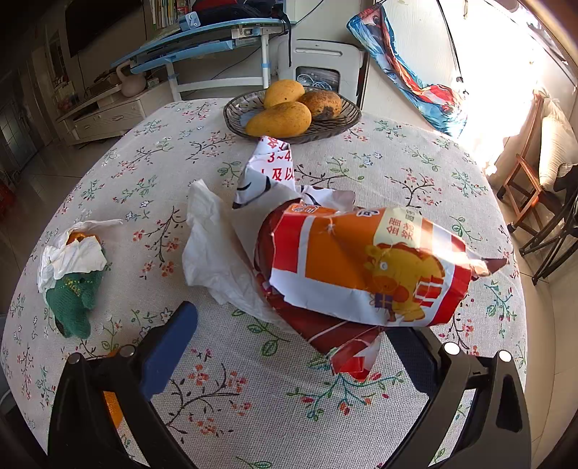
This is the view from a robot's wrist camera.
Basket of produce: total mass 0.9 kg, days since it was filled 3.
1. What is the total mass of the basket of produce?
The basket of produce has a total mass of 0.9 kg.
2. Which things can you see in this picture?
Table, floral tablecloth, crumpled wrappers, white tissue, basket of yellow and brown produce, chairs, black gripper fingers
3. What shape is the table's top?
The table's top is round.
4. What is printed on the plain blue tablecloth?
The tablecloth isn't plain blue; it is white with a pattern of small flowers and leafy branches.
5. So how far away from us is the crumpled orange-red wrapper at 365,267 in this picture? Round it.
8 centimeters
